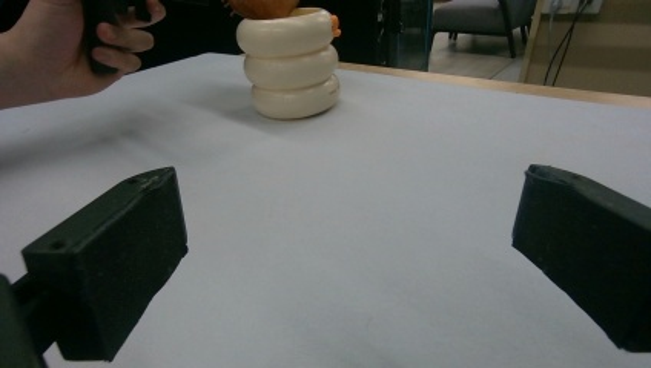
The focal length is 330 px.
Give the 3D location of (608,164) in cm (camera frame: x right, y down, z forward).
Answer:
(20.3, -1.4, 23.6)

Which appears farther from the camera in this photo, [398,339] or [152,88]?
[152,88]

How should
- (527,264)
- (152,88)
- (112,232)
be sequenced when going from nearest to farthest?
(112,232)
(527,264)
(152,88)

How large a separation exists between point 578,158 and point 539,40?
131.8 cm

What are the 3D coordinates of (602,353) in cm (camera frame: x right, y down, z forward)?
(10.9, 6.7, 13.1)

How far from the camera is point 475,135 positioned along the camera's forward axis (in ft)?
0.97

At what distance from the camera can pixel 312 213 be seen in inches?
8.89

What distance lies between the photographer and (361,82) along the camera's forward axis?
46.2cm

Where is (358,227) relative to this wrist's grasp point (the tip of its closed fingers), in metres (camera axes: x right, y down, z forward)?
(0.012, 0.021, 0.097)

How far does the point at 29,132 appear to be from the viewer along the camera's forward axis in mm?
407

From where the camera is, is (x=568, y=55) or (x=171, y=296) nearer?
(x=171, y=296)

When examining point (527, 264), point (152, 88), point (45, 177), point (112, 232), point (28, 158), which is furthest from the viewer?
point (152, 88)

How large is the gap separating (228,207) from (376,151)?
0.13m

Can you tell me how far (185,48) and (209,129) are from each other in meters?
0.69

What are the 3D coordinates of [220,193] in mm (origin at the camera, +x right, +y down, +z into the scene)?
(-80, 8, 257)

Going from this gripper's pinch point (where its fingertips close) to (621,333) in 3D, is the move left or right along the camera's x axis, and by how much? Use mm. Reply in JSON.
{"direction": "right", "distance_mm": 49}

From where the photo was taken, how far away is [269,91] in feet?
1.15

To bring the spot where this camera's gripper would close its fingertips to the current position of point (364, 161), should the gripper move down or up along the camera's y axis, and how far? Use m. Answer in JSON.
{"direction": "up", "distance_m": 0.025}

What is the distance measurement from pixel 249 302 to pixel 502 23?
3.57 metres

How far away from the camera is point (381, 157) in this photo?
0.28 meters

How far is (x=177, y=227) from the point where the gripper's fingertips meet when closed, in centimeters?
5.4

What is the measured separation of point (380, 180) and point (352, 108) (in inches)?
6.03

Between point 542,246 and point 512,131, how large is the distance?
249mm

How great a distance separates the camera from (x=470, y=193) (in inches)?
8.90

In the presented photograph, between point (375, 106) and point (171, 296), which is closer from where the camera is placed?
point (171, 296)

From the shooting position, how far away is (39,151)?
357mm

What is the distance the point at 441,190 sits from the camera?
0.23m
